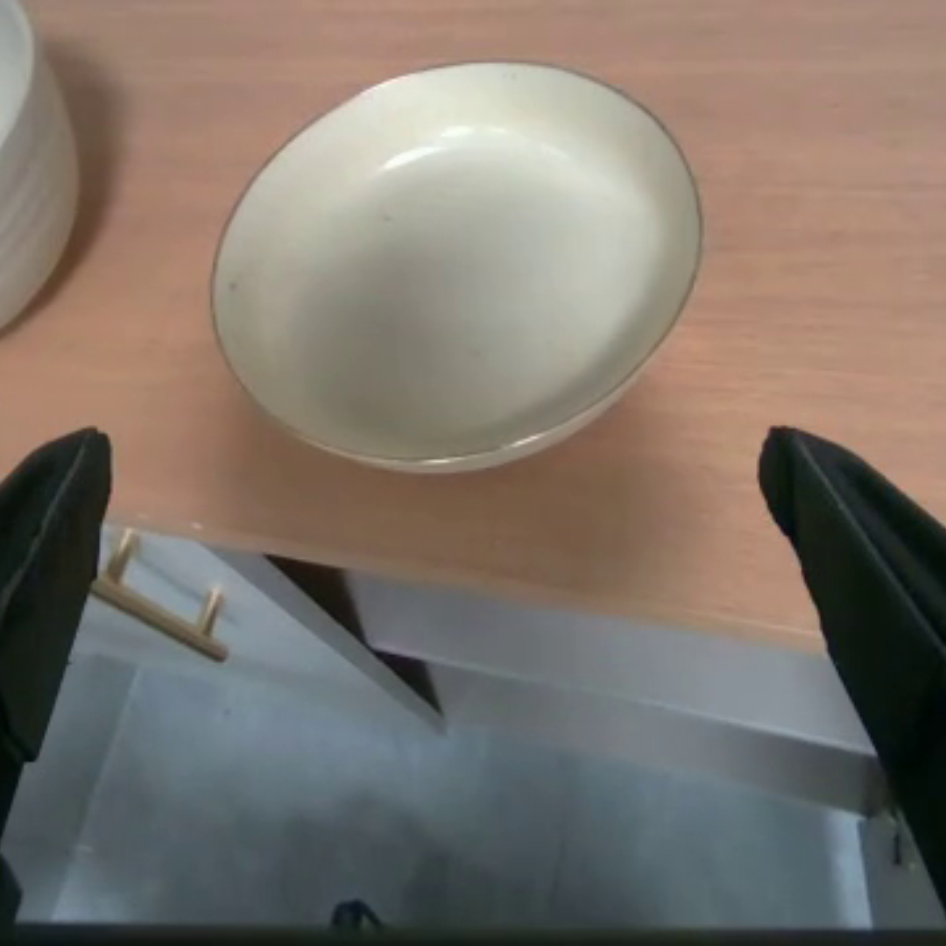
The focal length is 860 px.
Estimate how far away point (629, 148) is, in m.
0.278
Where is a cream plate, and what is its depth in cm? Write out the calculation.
Pixel: (453, 277)
Edge pixels: (320, 444), (592, 81)
Span in the image = sqrt((592 - 320)^2 + (444 - 81)^2) = 454 px
Real span: about 15.2 cm
Distance = focal length * real span / span in the image = 860 * 15.2 / 454 = 28.8 cm
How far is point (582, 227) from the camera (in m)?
0.284
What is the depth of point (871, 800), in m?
0.738
